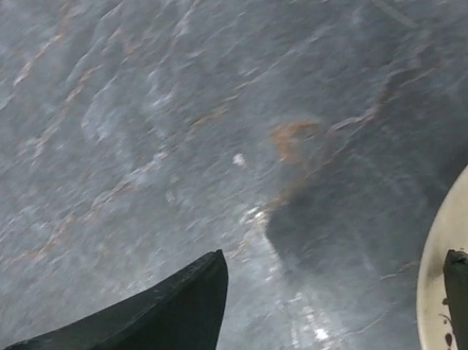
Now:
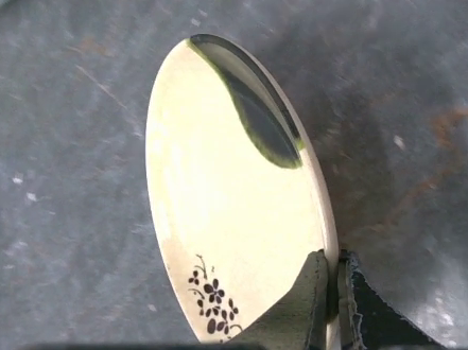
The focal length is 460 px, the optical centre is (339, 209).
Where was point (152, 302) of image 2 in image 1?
out of view
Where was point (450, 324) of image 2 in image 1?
[326, 337]
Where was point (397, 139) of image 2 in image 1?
[236, 157]
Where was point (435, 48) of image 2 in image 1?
[261, 54]
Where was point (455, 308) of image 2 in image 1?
[328, 320]
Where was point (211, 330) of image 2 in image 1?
out of view
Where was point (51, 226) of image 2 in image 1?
out of view
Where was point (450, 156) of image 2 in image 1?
[297, 170]
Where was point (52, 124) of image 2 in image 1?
out of view
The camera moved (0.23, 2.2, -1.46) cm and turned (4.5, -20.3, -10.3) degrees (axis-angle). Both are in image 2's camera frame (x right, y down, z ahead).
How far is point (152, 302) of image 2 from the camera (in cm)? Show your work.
In image 1: out of view, so can't triangulate
Estimated depth ≈ 28.1 cm
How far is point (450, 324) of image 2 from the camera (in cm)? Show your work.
In image 1: (326, 337)
Lens distortion: small
Without the rotation = (326, 337) rotated by (-4.5, 20.3, 10.3) degrees = (467, 395)
Parallax in y = 395 - 324 = 71 px
Pixels from centre = 395 - 209 = 186 px
Depth = (focal length × move down - pixels from centre × move ahead) / parallax = (460 × 2.2 - 186 × (-1.46)) / 71 = (1012 - (-271.56)) / 71 = 1283.56 / 71 = 18.1 cm
